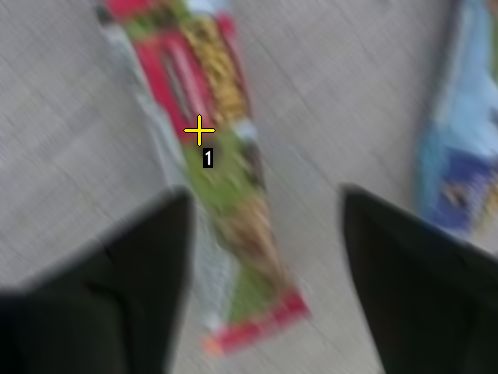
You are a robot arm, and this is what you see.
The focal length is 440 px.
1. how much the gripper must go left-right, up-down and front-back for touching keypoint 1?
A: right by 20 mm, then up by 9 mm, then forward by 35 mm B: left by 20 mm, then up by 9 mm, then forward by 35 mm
B
